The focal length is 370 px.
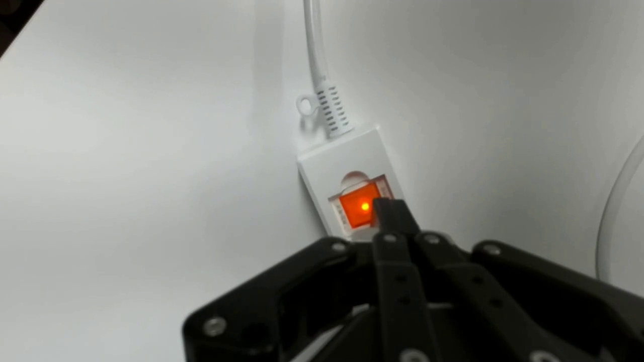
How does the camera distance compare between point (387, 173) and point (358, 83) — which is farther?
point (358, 83)

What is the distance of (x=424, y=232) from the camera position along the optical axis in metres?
0.134

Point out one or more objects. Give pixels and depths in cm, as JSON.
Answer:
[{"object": "switch", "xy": [357, 206], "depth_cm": 19.7}]

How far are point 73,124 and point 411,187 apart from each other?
21.2 centimetres

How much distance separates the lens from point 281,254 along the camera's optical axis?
24.1 cm

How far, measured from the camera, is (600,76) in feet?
0.749

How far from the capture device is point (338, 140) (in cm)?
19.4

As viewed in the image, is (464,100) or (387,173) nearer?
(387,173)

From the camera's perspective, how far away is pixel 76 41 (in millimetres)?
218

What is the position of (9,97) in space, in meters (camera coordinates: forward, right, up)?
(0.222, -0.189, 0.051)

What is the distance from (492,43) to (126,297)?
283 mm

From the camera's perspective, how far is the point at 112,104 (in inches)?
8.82

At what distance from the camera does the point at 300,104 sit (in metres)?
0.225

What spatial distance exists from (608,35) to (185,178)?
0.899 ft

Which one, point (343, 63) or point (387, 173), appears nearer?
point (387, 173)

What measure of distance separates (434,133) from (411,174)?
1.15 inches

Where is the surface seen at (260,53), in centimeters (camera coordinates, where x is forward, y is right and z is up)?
(22.2, -3.8, 7.8)

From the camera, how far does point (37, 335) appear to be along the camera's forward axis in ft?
0.808
